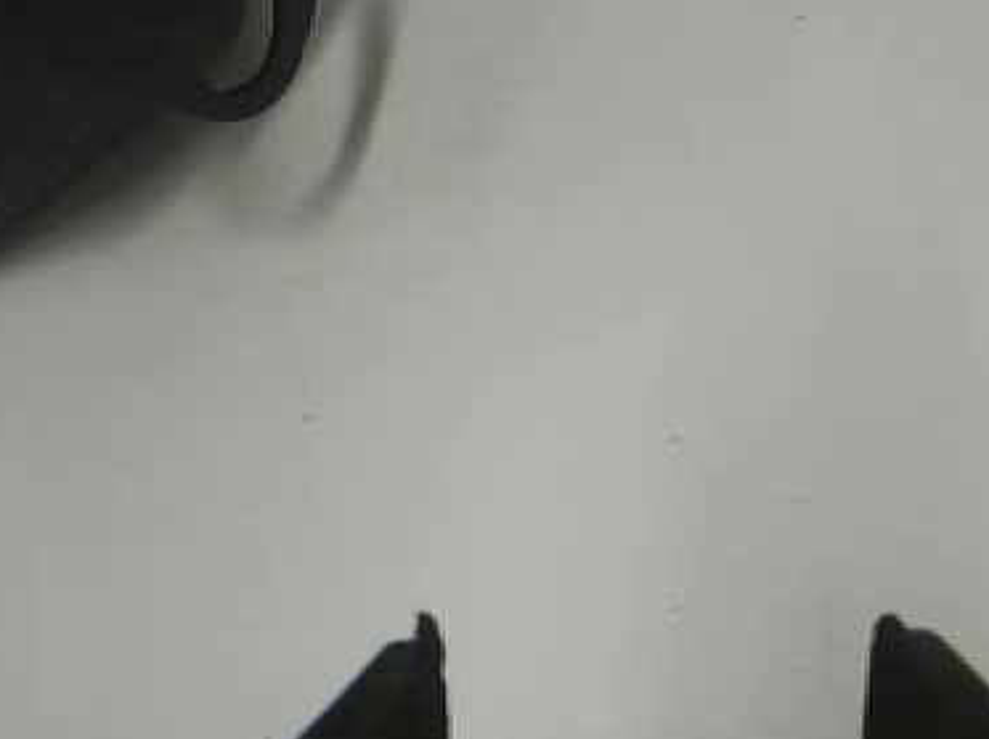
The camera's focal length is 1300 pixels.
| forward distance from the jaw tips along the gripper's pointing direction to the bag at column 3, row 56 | 28 cm. |
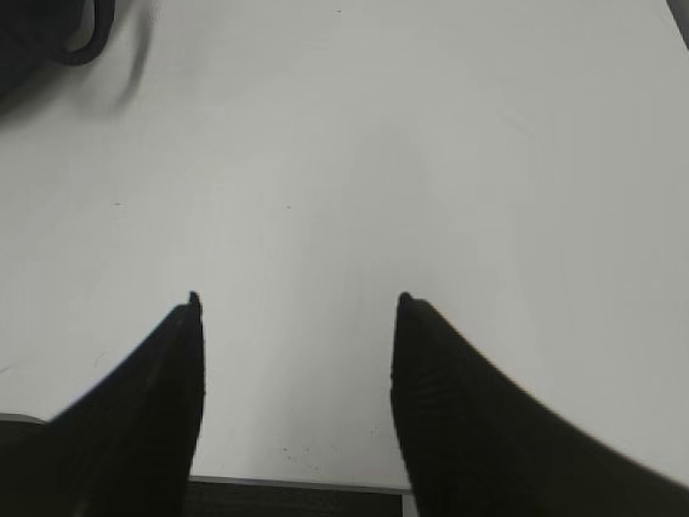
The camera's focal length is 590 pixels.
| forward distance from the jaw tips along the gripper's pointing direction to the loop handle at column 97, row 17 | 32 cm. |
